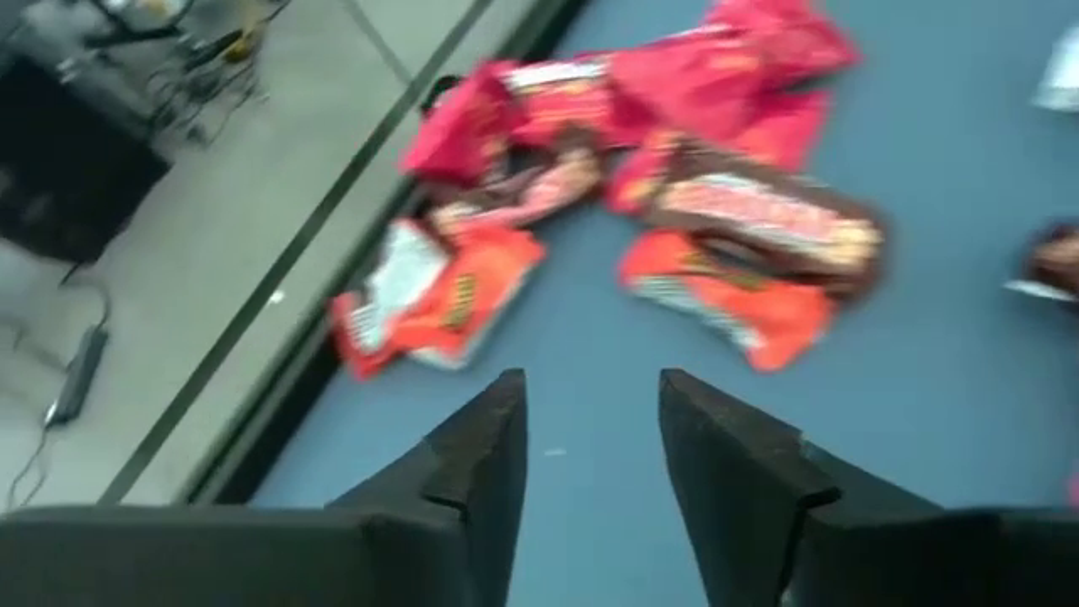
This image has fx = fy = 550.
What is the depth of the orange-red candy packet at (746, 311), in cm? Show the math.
Physical size ≈ 7.6 cm
Edge pixels: (623, 263), (816, 339)
Apparent size = √((816 - 623)² + (339 - 263)²) = 207 px
Distance from the camera = focal length · physical size / apparent size = 550 · 7.6 / 207 = 20.2 cm
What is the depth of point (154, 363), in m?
1.53
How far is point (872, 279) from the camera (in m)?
0.19
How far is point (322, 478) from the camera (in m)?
0.23
